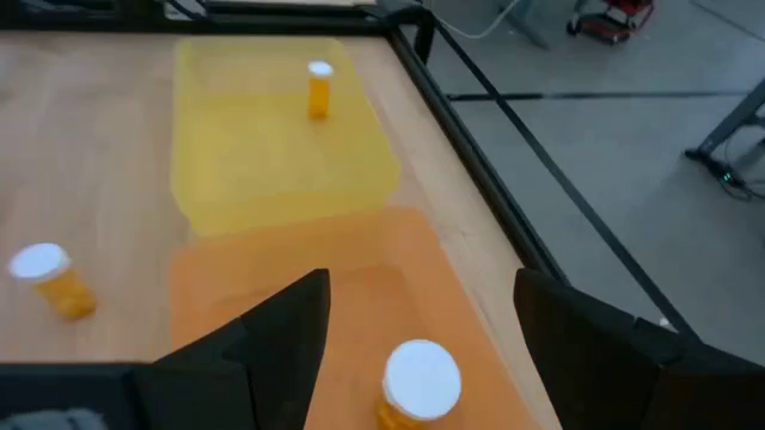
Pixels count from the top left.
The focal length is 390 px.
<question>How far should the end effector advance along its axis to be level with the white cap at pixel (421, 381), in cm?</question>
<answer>Around 7.8cm.</answer>
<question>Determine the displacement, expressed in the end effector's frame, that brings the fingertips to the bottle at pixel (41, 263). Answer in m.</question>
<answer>0.223m to the left, 0.055m down and 0.117m forward.</answer>
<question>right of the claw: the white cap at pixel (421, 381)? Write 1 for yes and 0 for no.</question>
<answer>1</answer>
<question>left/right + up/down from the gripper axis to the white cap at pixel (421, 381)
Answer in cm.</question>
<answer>1.1cm to the right and 11.0cm down.</answer>
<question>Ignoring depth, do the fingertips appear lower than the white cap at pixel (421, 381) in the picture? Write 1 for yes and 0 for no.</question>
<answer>0.</answer>
